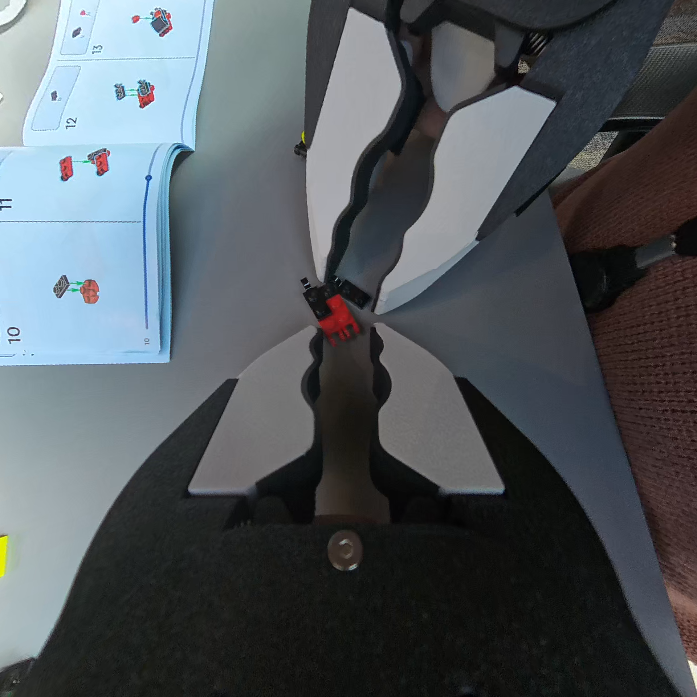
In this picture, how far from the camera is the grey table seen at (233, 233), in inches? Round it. 6 in or so.
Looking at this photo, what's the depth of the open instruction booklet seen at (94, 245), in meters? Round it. 0.14 m.
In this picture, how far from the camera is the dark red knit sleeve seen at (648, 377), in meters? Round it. It's roughly 0.12 m from the lens.
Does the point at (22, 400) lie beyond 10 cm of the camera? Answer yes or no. yes
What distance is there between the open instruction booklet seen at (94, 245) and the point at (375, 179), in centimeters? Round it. roughly 15 cm
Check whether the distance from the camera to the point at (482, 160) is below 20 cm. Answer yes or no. yes
